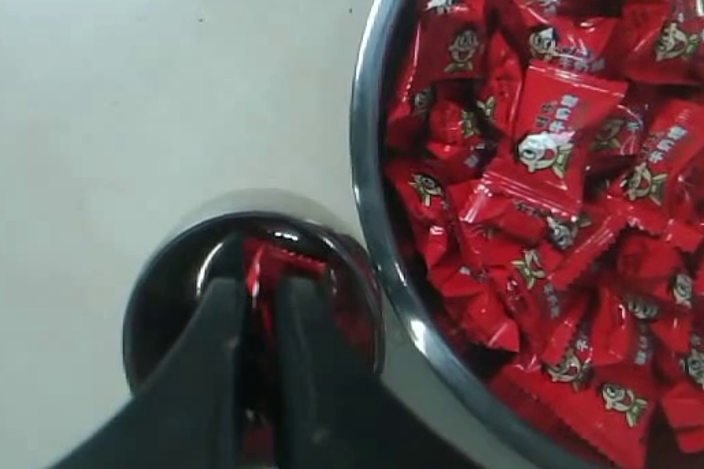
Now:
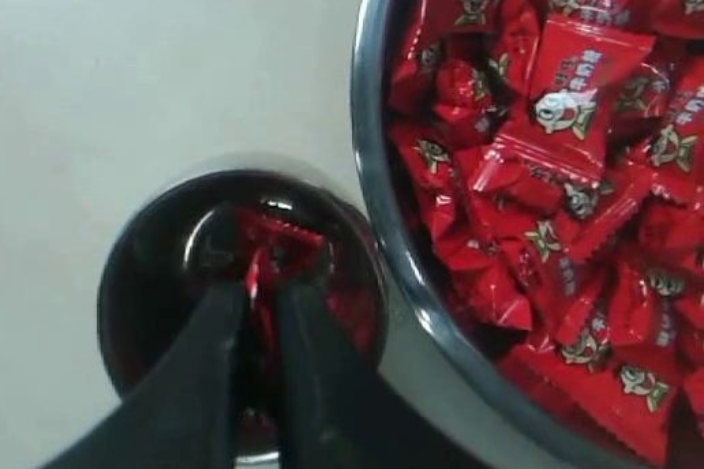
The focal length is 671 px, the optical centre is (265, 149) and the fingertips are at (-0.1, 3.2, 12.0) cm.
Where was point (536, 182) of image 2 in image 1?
[521, 214]
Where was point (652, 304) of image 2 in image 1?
[630, 326]
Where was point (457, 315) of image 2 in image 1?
[450, 337]
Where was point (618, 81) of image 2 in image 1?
[594, 123]
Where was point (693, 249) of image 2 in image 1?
[665, 277]
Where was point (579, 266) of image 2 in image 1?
[562, 292]
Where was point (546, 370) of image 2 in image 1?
[534, 388]
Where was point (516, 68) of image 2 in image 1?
[501, 111]
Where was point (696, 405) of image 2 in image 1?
[673, 420]
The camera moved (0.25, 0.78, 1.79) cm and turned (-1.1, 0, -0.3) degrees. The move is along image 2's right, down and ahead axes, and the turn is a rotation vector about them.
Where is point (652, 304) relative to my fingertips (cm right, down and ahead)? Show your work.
Same point in image 1: (630, 326)
Lens distortion: small
Corrected for the turn = (630, 326) rotated by (1.1, 0, 0.3) degrees = (627, 314)
Shift in x = 627 - 652 = -25 px
Pixels from centre = 627 - 265 = 362 px
Depth = (focal length · move right - pixels from centre · move ahead) / shift = (671 · 0.25 - 362 · 1.79) / (-25) = (167.75 - 647.98) / (-25) = -480.23 / (-25) = 19.2 cm
Right of the camera ≈ 10.9 cm
Down from the camera ≈ 4.4 cm
Offset = (right, down, depth) - fingertips = (10.9, 4.4, 19.2) - (-0.1, 3.2, 12.0) = (11.0, 1.2, 7.2) cm
Is that point where the fingertips would close? no
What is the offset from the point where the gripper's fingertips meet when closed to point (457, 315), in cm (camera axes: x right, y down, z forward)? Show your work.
Same point in image 1: (450, 337)
Lens distortion: small, but the point shifts too little to triangulate reliably
Estimated depth ≈ 19.2 cm
Right of the camera = (x - centre x) · depth / focal length = (457 - 265) · 19.2 / 671 = 5.5 cm
Down from the camera = (y - centre y) · depth / focal length = (315 - 149) · 19.2 / 671 = 4.7 cm
Offset = (right, down, depth) - fingertips = (5.5, 4.7, 19.2) - (-0.1, 3.2, 12.0) = (5.6, 1.5, 7.2) cm
Is that point where the fingertips would close? no
